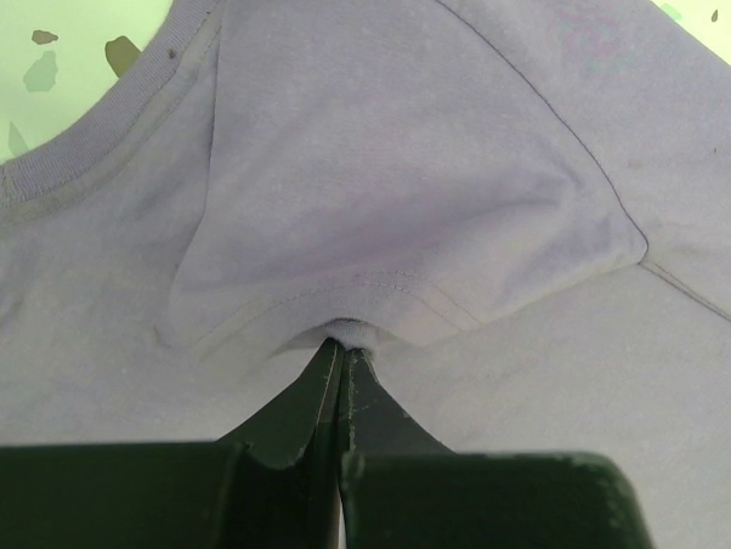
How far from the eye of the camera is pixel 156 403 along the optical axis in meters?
0.21

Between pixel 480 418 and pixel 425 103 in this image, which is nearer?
pixel 425 103

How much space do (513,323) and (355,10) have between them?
0.15 metres

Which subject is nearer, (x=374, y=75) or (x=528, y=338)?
(x=374, y=75)

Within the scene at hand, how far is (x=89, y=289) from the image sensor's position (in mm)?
197

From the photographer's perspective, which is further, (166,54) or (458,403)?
(458,403)

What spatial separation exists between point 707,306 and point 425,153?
0.17 metres

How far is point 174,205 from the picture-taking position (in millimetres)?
195

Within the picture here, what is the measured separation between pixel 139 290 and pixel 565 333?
0.650 ft

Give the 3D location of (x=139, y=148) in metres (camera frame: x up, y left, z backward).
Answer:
(0.050, 0.090, -0.189)

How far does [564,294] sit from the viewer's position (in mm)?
228

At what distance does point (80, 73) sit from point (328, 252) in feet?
0.39

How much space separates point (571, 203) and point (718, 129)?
0.259 feet

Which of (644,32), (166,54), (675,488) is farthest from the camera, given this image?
(675,488)

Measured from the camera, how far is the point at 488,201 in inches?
8.28

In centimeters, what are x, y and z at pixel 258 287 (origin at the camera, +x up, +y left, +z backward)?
(-0.5, 4.5, -20.0)

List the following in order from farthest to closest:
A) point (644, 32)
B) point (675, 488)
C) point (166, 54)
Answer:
point (675, 488) → point (644, 32) → point (166, 54)

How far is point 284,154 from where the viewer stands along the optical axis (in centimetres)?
19.5

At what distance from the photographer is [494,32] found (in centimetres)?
19.6

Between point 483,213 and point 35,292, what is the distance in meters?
0.19

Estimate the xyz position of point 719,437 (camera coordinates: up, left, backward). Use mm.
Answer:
(-91, -197, -258)

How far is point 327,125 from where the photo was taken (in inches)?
7.70

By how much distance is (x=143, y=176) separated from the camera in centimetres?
19.1
